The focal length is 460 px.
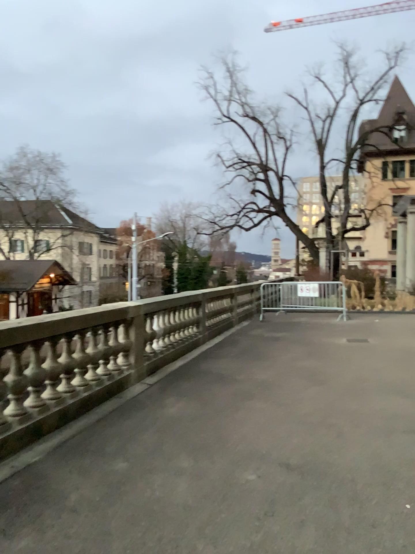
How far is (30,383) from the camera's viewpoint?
412 centimetres

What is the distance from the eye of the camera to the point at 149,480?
10.7 ft

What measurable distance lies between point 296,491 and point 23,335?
8.28 feet

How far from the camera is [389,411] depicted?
4.62 m

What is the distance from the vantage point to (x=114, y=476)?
3.34 metres

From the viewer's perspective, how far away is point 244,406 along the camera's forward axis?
4941mm

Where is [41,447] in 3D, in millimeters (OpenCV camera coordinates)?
(-1376, 1470, 3805)

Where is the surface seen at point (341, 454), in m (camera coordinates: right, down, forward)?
(1.07, 1.45, 3.62)

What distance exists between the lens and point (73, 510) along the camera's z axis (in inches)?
113

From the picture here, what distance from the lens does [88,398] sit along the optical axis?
4.84 metres

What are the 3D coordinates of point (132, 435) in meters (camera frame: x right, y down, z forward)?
(-0.68, 1.49, 4.15)

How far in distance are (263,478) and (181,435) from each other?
1.08 m

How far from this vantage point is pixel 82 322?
4805 mm

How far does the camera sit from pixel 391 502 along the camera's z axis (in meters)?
2.88

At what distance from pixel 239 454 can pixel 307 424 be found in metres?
0.94
